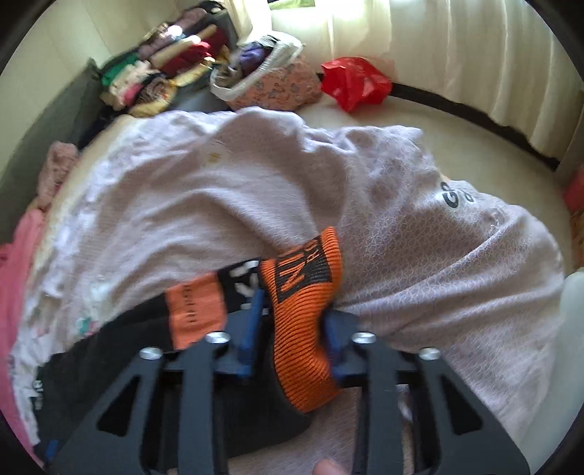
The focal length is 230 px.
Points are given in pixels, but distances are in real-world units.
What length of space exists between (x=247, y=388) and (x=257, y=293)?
0.168ft

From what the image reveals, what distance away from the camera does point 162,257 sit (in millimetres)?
155

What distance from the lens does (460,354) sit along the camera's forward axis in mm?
73

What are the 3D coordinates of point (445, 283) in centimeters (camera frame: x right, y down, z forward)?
(7.1, 2.0, 8.4)

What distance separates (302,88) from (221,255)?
4.047 ft

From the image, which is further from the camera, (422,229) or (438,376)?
(422,229)

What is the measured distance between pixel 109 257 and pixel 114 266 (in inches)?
0.93

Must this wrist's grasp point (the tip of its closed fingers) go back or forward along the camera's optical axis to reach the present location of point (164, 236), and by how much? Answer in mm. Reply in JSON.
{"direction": "forward", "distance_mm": 36}

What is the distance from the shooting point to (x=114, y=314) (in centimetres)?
14.3

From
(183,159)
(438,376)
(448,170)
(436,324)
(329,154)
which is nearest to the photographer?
(438,376)

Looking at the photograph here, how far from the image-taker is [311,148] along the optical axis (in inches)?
5.14

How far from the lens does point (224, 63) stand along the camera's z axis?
109.2 centimetres

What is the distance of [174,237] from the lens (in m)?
0.160

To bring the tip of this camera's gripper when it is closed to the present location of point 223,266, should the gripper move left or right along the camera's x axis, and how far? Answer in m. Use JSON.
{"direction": "left", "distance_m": 0.044}

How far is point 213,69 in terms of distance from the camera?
107.4 centimetres

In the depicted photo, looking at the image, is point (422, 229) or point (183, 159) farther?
point (183, 159)

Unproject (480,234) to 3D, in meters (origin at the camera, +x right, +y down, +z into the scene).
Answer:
(0.093, -0.003, 0.080)

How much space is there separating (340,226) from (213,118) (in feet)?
0.801

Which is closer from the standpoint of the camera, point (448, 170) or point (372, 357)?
point (372, 357)

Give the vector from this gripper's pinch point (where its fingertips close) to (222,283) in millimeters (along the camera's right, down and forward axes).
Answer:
(-43, -10, 2)

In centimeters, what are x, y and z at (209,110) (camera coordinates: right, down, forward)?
(-50.6, -81.4, 117.2)

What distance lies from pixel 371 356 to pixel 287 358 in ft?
0.125

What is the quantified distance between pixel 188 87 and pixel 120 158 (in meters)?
1.116

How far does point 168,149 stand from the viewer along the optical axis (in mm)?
230

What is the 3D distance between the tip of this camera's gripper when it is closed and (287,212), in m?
0.055

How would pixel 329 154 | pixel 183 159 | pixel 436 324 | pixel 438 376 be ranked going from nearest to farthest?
pixel 438 376 → pixel 436 324 → pixel 329 154 → pixel 183 159

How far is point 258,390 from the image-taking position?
3.61 inches
